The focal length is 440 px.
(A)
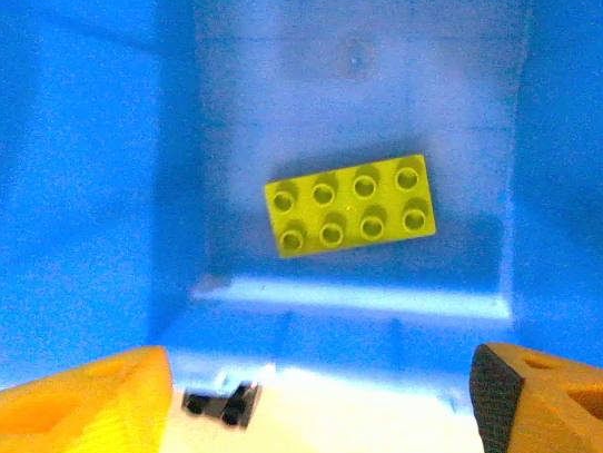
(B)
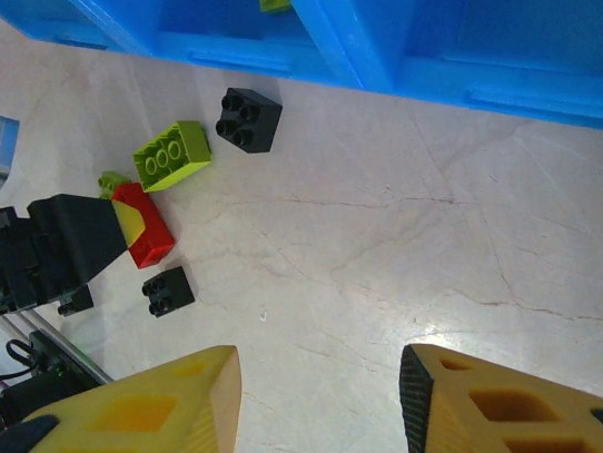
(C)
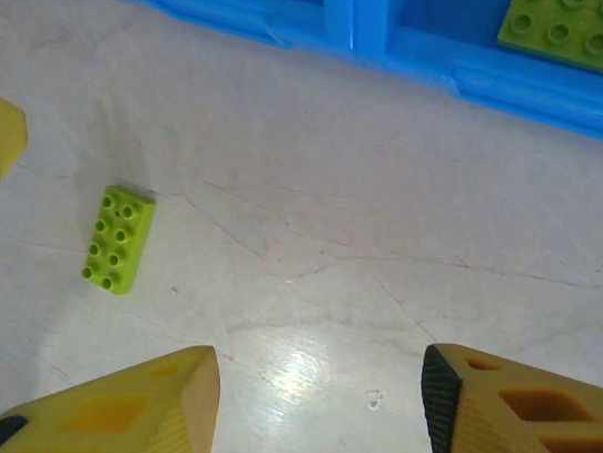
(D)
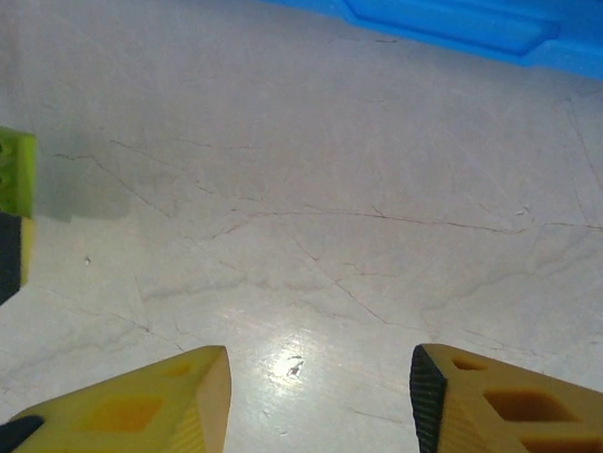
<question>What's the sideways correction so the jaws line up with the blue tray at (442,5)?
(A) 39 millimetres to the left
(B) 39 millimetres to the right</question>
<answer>(B) 39 millimetres to the right</answer>
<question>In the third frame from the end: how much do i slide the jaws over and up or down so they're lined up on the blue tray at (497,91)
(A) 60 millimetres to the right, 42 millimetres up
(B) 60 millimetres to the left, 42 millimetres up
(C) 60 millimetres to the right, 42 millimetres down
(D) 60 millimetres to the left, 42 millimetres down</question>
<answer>(A) 60 millimetres to the right, 42 millimetres up</answer>
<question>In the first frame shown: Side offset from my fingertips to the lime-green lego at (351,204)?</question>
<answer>13 millimetres to the right</answer>
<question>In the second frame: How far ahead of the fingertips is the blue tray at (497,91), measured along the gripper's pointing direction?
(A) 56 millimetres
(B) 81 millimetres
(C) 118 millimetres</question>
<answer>(B) 81 millimetres</answer>
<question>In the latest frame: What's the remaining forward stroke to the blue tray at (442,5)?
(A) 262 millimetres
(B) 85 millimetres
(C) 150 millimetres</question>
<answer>(B) 85 millimetres</answer>
